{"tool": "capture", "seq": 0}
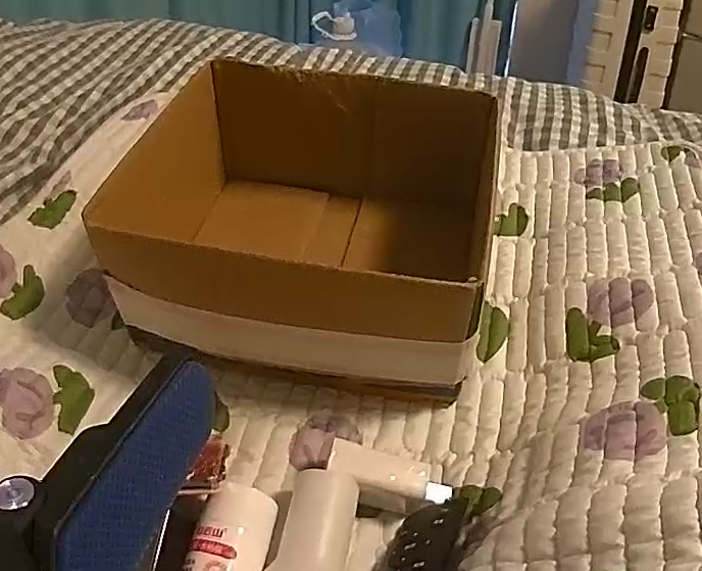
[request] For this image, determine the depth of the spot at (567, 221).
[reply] Approx. 46.1 cm.
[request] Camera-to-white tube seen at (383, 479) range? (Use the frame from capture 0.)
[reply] Approx. 31.2 cm.
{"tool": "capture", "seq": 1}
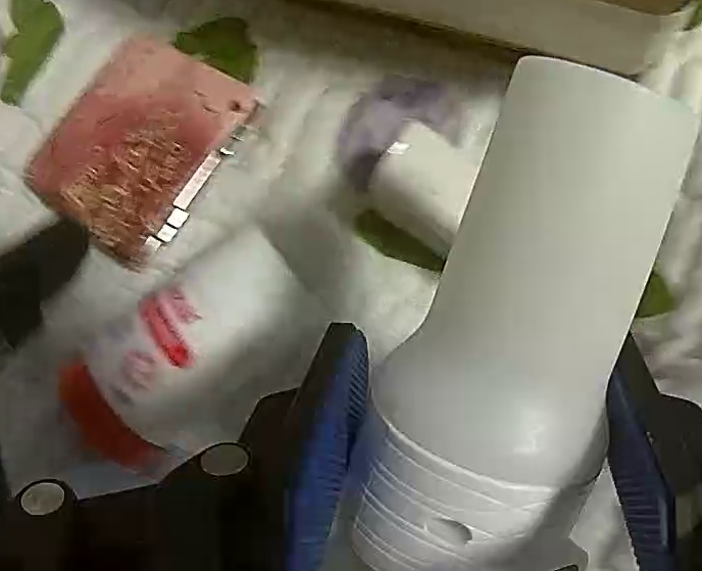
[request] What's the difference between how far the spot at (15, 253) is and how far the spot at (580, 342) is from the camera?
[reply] Approx. 4.0 cm.
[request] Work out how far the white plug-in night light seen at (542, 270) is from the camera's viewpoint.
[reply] Approx. 8.5 cm.
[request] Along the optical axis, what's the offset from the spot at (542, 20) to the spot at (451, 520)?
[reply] Approx. -7.8 cm.
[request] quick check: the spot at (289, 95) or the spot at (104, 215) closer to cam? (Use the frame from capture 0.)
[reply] The spot at (104, 215).
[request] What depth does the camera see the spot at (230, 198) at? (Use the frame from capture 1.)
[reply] Approx. 20.2 cm.
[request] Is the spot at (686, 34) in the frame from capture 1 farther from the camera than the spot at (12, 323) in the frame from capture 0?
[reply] No.
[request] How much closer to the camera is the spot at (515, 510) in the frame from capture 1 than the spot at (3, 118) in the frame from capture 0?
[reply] 42.3 cm.
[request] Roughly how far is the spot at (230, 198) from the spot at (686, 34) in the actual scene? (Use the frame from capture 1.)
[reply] Approx. 17.9 cm.
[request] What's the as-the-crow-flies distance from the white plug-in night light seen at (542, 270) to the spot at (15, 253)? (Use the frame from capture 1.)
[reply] Approx. 10.9 cm.
